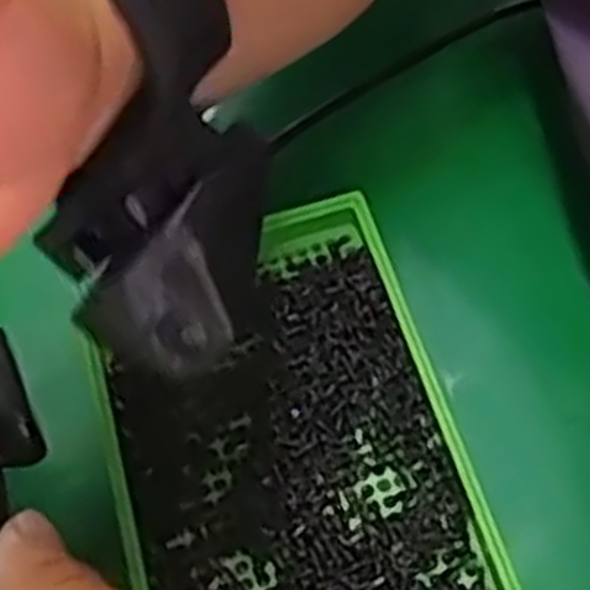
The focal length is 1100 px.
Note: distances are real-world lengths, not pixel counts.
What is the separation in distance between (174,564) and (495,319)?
11.9 cm

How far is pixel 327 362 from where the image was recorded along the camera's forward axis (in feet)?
1.02

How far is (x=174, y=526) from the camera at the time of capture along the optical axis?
29.3 cm

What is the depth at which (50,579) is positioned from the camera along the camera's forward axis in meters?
0.23

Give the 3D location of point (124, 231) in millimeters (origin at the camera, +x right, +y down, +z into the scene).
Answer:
(-36, -13, 232)

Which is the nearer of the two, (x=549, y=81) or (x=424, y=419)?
(x=424, y=419)

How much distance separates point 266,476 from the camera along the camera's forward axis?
0.30 metres

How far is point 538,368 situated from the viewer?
1.056ft

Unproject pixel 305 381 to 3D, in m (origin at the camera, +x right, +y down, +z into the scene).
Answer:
(0.003, 0.024, 0.307)

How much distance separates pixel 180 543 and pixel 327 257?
96mm

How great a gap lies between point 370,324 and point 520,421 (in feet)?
0.17

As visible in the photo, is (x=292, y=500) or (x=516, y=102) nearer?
(x=292, y=500)

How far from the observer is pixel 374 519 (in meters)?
0.29

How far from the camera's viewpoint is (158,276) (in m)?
0.22

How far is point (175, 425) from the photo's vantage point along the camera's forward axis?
30.4 cm

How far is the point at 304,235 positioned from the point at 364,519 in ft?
0.29

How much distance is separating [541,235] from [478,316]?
0.04m

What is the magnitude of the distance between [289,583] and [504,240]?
0.13 meters

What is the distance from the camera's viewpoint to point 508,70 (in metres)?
0.38

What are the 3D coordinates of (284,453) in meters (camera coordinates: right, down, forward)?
(-0.003, 0.042, 0.298)

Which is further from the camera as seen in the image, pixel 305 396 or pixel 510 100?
pixel 510 100
